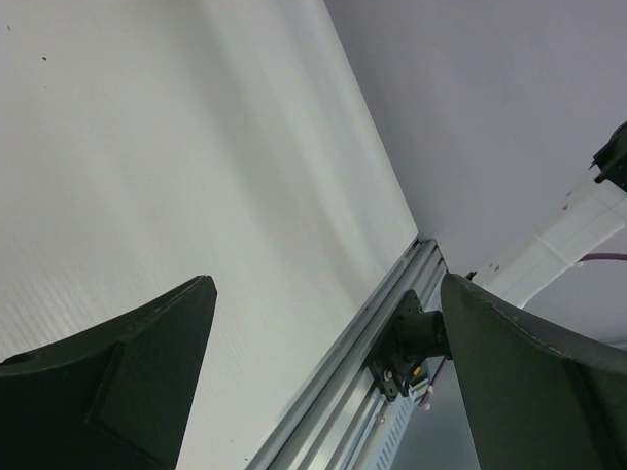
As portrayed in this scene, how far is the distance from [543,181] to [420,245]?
0.252 metres

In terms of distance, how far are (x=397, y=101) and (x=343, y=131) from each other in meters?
0.205

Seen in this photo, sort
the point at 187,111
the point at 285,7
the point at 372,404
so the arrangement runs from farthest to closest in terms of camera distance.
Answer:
1. the point at 285,7
2. the point at 372,404
3. the point at 187,111

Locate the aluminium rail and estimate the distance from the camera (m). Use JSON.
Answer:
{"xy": [328, 384], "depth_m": 0.438}

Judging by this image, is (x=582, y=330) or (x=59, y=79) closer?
(x=59, y=79)

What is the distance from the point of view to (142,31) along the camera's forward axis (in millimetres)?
355

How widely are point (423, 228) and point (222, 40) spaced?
55.0 cm

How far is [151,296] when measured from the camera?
0.974 ft

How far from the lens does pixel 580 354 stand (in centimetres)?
7.3

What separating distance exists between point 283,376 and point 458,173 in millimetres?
551

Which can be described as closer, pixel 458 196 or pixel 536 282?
pixel 536 282

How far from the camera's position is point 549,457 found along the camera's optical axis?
0.075m

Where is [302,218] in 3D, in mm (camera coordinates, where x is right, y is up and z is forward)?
(-13, 19, 477)

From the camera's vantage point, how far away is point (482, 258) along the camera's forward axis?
80.3cm

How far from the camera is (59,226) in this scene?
0.847 ft

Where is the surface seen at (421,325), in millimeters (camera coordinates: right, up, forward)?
(147, -123, 544)

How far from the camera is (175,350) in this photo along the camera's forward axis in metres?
0.113

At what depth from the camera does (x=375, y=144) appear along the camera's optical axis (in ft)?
2.367
